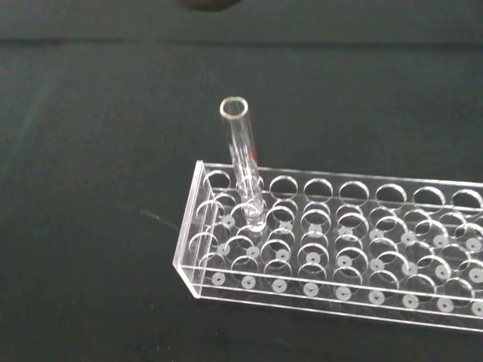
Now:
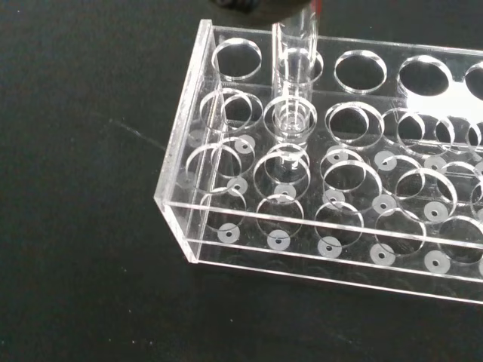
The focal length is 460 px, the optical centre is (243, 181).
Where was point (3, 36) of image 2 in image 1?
[68, 153]
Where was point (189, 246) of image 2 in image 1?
[194, 288]
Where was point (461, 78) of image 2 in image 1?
[337, 189]
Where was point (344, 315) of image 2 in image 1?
[288, 327]
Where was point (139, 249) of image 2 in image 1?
[163, 291]
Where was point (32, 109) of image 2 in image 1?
[91, 203]
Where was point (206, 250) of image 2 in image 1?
[204, 290]
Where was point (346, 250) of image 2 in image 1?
[289, 287]
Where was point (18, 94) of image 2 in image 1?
[82, 193]
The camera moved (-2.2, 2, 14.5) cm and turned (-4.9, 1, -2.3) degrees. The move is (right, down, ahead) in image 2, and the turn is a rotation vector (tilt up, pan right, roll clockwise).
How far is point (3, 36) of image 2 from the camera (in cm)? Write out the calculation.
In image 1: (68, 153)
Lens distortion: small
Corrected for the turn = (68, 153) rotated by (4.9, -1, 2.3) degrees = (59, 106)
Shift in y = 106 - 36 = 70 px
Pixels from centre = 106 - 181 = -75 px
Depth = (focal length * move down - pixels from centre * move ahead) / shift = (460 * 2 - (-75) * 14.5) / 70 = (920 - (-1087.5)) / 70 = 2007.5 / 70 = 28.7 cm
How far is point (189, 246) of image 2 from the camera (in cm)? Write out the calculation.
In image 1: (194, 288)
Lens distortion: small
Corrected for the turn = (194, 288) rotated by (4.9, -1, 2.3) degrees = (183, 245)
Shift in x = 183 - 189 = -6 px, too small to triangulate
Depth by eye ≈ 20.0 cm
